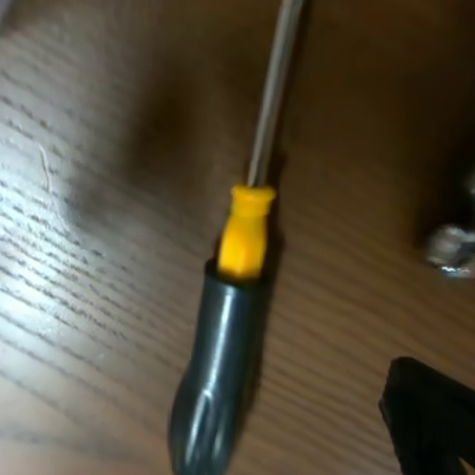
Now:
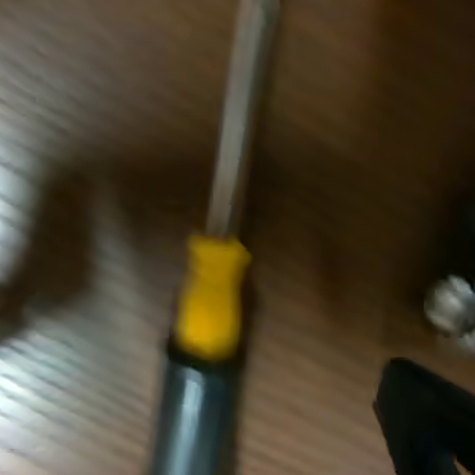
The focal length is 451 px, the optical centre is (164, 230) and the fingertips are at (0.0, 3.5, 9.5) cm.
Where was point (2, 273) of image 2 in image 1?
[72, 208]
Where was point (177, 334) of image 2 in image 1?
[216, 261]
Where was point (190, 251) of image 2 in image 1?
[231, 196]
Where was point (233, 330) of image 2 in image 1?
[262, 257]
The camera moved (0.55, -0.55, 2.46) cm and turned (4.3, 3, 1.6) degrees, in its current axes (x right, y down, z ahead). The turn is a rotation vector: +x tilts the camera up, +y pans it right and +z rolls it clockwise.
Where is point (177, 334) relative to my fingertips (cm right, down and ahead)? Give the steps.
Match in image 1: (216, 261)
Lens distortion: small
Corrected for the turn = (216, 261) rotated by (-4.3, -3, -1.6) degrees = (194, 294)
Disparity in y = 294 - 334 = -40 px
Pixels from centre = 294 - 230 = 64 px
Depth = (focal length · move down - pixels from centre · move ahead) / disparity = (451 · (-0.55) - 64 · 2.46) / (-40) = (-248.05 - 157.44) / (-40) = -405.49 / (-40) = 10.1 cm
Right of the camera = (x - centre x) · depth / focal length = (177 - 164) · 10.1 / 451 = 0.3 cm
Down from the camera = (y - centre y) · depth / focal length = (334 - 230) · 10.1 / 451 = 2.3 cm
Offset = (right, down, depth) - fingertips = (0.3, 2.3, 10.1) - (0.0, 3.5, 9.5) = (0.3, -1.2, 0.6) cm
Between the fingers? maybe
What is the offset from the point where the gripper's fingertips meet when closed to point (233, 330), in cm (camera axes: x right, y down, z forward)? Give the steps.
Match in image 1: (262, 257)
Lens distortion: small
Corrected for the turn = (262, 257) rotated by (-4.3, -3, -1.6) degrees = (239, 288)
Disparity in y = 288 - 330 = -42 px
Pixels from centre = 288 - 230 = 58 px
Depth = (focal length · move down - pixels from centre · move ahead) / disparity = (451 · (-0.55) - 58 · 2.46) / (-42) = (-248.05 - 142.68) / (-42) = -390.73 / (-42) = 9.3 cm
Right of the camera = (x - centre x) · depth / focal length = (233 - 164) · 9.3 / 451 = 1.4 cm
Down from the camera = (y - centre y) · depth / focal length = (330 - 230) · 9.3 / 451 = 2.1 cm
Offset = (right, down, depth) - fingertips = (1.4, 2.1, 9.3) - (0.0, 3.5, 9.5) = (1.4, -1.4, -0.2) cm
Between the fingers? maybe
